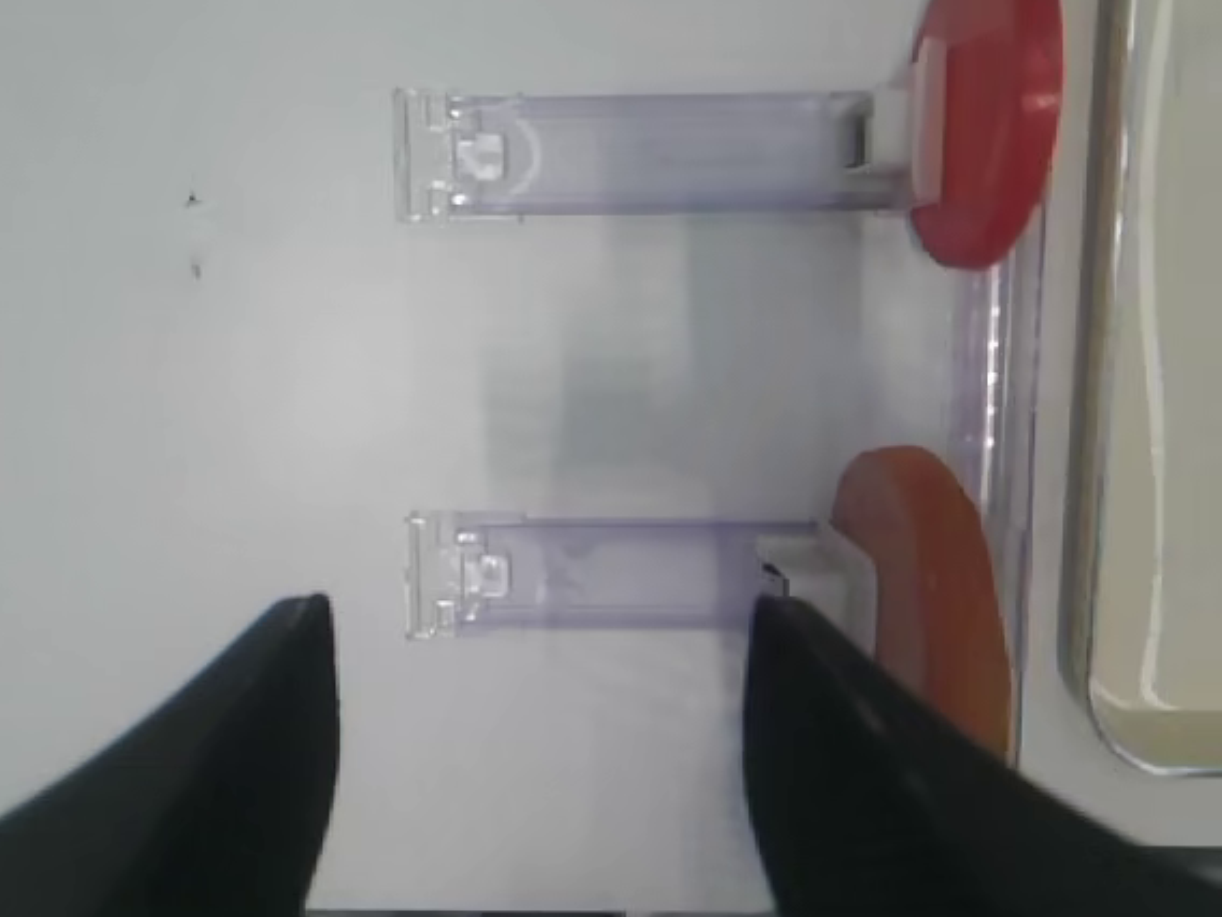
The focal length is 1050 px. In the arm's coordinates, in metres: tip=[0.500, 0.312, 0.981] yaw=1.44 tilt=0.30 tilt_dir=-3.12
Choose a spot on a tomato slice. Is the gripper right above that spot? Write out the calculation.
Tomato slice: at (984, 100)
Where the gripper would land: (564, 432)
Gap right in the image ≈ 0.100 m
Gap up in the image ≈ 0.086 m
Image right, in the arm's axes = (cos(yaw), sin(yaw)) = (cos(1.44), sin(1.44)) = (0.130, 0.991)
Image up, in the arm's axes = (-sin(yaw), cos(yaw)) = (-0.991, 0.130)
Move = gap right × image right + gap up × image up = 0.100 × (0.130, 0.991) + 0.086 × (-0.991, 0.130) = (-0.072, 0.110) m
New position = tip + move = (0.500, 0.312) + (-0.072, 0.110) = (0.428, 0.422) m
Length of the move = √((-0.072)² + 0.110²) = 0.131 m
Lined up (within 0.02 m)? 0.131 ≥ 0.02, so no
